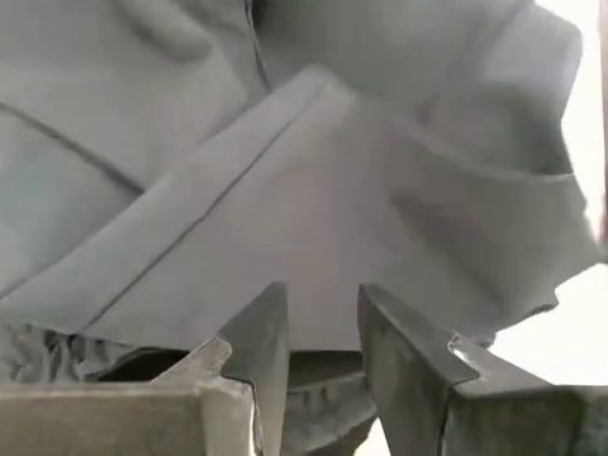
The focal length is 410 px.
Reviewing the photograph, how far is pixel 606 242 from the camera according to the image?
0.937 ft

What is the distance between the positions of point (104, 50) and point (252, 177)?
0.313ft

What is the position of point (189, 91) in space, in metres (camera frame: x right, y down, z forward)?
(-0.055, -0.065, 0.194)

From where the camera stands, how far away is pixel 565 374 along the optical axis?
0.797 feet

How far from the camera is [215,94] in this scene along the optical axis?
0.646ft

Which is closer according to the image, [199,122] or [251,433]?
[251,433]

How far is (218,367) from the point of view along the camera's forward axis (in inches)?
2.44

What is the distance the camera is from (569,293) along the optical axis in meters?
0.265

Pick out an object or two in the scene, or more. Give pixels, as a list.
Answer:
- cloth [319,298]

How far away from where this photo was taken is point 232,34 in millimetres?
211

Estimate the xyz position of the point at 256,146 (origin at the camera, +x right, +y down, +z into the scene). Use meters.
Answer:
(-0.021, -0.036, 0.182)

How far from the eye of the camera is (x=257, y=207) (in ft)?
0.582

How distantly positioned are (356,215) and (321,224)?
17 millimetres

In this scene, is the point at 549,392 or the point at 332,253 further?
the point at 332,253

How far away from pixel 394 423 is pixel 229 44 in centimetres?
19.2

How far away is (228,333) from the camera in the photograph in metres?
0.074

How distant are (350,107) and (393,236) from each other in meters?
0.064

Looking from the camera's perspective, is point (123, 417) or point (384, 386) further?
point (384, 386)
